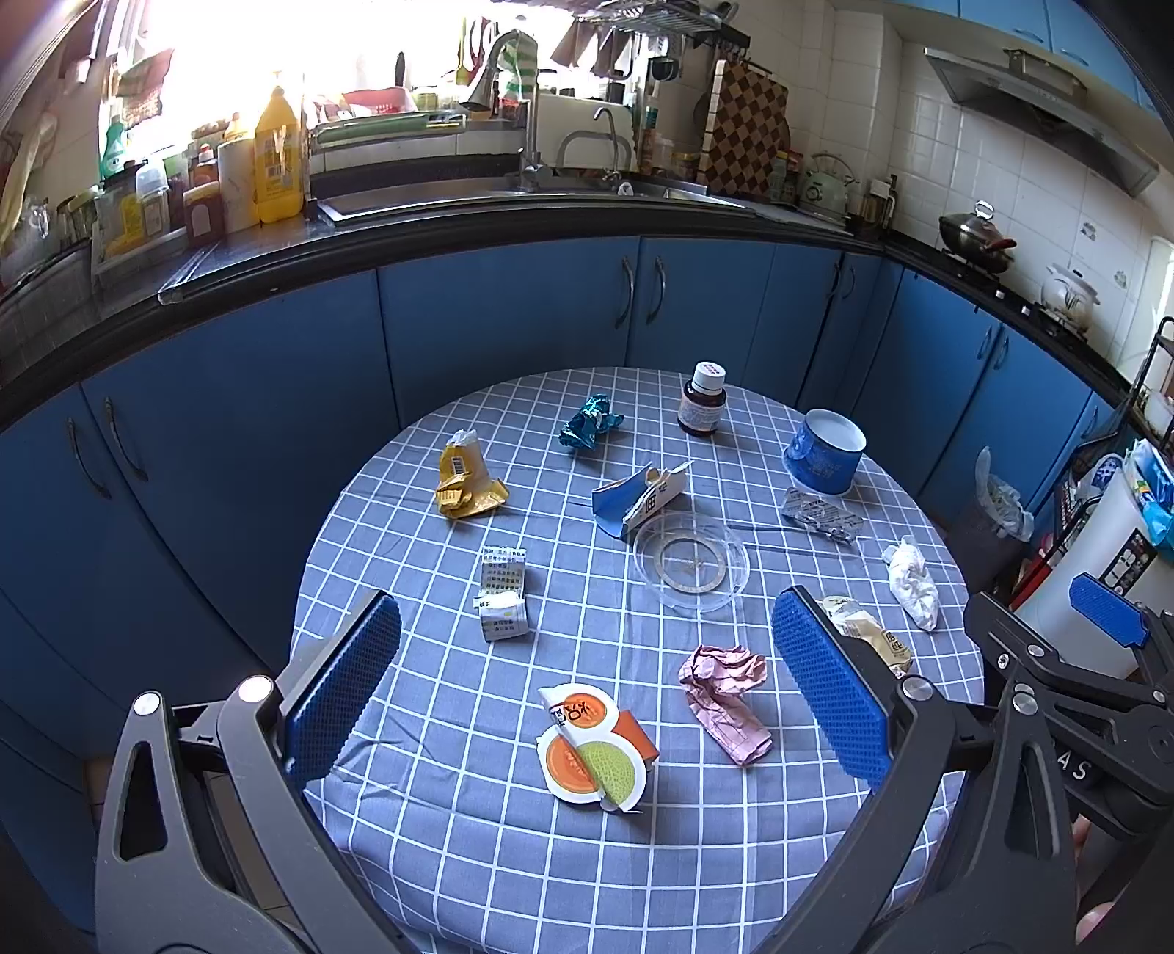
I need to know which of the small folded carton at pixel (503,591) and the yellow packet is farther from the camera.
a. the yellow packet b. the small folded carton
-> a. the yellow packet
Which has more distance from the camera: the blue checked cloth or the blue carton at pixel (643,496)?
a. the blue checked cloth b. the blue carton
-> b. the blue carton
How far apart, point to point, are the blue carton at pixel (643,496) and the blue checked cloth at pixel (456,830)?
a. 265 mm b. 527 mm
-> a. 265 mm
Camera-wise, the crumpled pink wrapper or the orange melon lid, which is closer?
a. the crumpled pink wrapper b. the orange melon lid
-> b. the orange melon lid
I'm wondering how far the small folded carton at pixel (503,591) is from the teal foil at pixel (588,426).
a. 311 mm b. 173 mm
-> b. 173 mm
